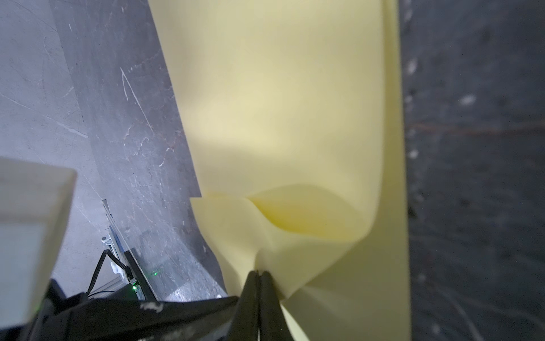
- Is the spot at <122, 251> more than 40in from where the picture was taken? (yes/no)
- No.
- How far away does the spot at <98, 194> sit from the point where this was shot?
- 54.1cm.
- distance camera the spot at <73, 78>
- 36.1cm.
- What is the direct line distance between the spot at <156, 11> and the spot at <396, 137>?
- 12.4cm.
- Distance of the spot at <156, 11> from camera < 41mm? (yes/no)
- No.
